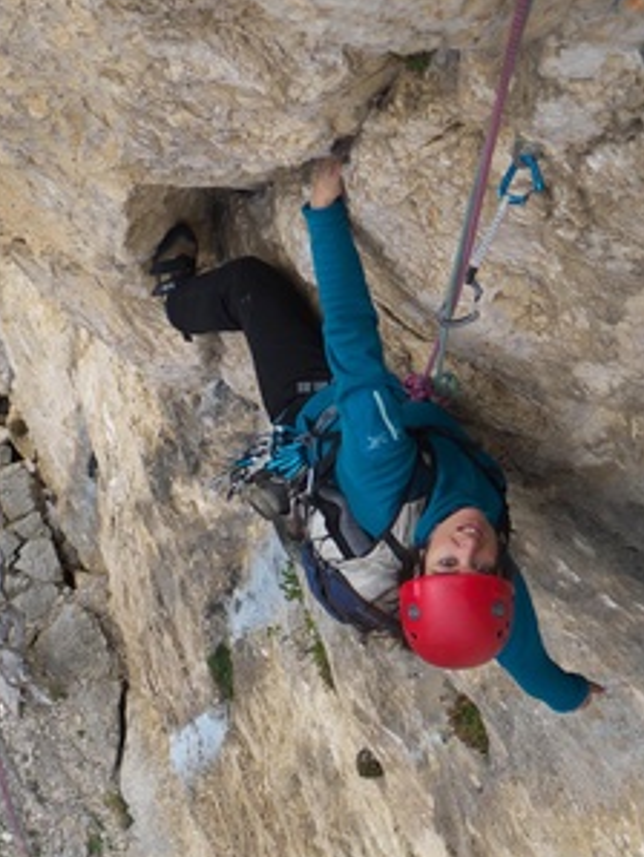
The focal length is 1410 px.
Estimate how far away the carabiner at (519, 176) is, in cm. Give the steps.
Edge pixels: (522, 146), (522, 205)
Actual size: about 19.5 cm
Size in the image = 205 - 146 = 59 px
Depth = focal length * actual size / size in the image = 1410 * 19.5 / 59 = 466.0 cm
